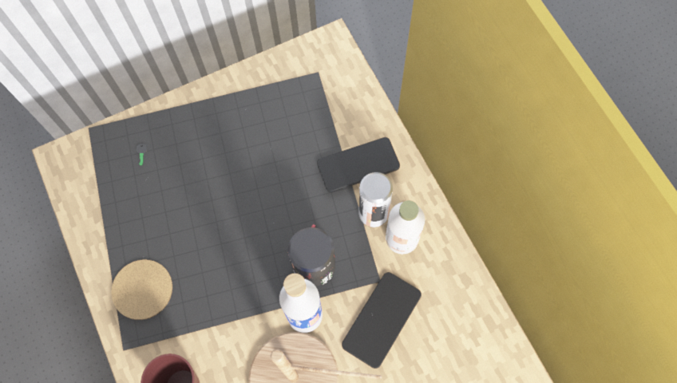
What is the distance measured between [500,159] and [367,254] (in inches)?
15.00

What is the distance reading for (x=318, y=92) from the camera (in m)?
1.32

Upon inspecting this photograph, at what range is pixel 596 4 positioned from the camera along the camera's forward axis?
2.19 metres

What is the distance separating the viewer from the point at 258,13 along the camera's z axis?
1.52 meters

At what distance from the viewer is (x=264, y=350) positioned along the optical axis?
1142mm

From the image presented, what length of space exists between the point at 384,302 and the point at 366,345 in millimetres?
78

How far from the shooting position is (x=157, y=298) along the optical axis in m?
1.18

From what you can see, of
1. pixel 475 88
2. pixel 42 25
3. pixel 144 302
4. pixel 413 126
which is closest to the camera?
pixel 144 302

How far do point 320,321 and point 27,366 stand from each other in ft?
3.47

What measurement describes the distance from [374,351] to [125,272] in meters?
0.45

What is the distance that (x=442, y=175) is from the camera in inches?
71.64

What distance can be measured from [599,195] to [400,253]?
0.34m

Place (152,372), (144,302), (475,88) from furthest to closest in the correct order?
(475,88) → (144,302) → (152,372)

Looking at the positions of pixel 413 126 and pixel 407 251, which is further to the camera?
pixel 413 126

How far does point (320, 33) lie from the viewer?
4.496ft

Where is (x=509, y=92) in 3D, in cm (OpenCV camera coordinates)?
(30.4, -17.6, 122.8)

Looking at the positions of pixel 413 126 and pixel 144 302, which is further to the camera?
pixel 413 126

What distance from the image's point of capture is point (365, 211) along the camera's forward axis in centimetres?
116.2

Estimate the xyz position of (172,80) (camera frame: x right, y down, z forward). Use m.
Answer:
(-0.384, -0.257, 1.595)

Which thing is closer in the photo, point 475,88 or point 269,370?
point 269,370

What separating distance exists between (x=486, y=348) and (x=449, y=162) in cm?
65.5

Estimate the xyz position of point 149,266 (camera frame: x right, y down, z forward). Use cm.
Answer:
(-32.8, 13.0, 120.3)

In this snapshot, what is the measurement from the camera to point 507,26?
1131 millimetres
